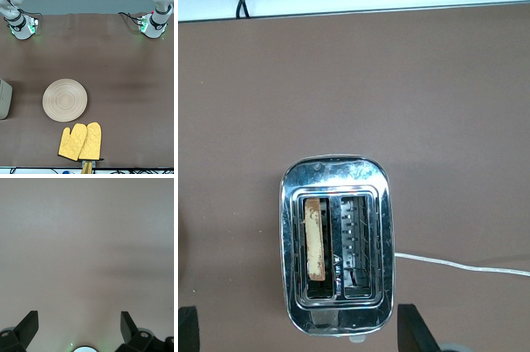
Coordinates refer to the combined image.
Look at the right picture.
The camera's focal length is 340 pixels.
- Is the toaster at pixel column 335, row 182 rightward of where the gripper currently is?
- yes
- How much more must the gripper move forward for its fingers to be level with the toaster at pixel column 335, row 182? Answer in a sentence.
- The forward distance from the fingertips along the gripper's axis to the toaster at pixel column 335, row 182 is 11.7 in.
